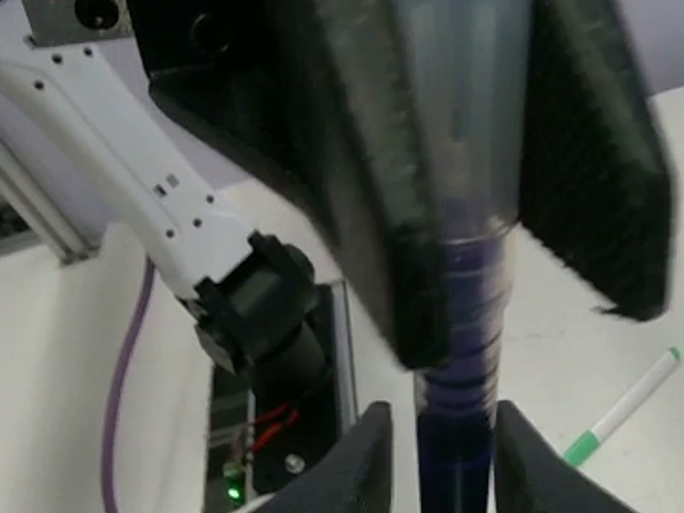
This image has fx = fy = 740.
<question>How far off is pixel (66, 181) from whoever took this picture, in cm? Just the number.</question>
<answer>81.6</answer>
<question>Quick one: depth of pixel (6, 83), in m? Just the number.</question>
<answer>0.464</answer>
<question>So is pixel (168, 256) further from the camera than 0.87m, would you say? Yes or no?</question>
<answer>No</answer>
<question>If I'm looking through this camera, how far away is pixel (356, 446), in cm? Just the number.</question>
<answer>11.3</answer>
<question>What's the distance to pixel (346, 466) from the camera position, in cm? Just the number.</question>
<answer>10.5</answer>
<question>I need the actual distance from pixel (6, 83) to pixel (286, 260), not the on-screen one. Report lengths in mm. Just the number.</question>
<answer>195</answer>
